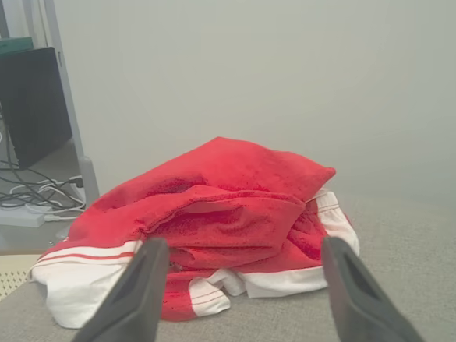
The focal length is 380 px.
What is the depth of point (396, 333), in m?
0.07
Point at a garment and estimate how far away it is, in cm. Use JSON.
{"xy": [213, 213], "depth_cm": 27.0}
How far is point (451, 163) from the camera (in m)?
0.70
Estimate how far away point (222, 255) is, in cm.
27.7
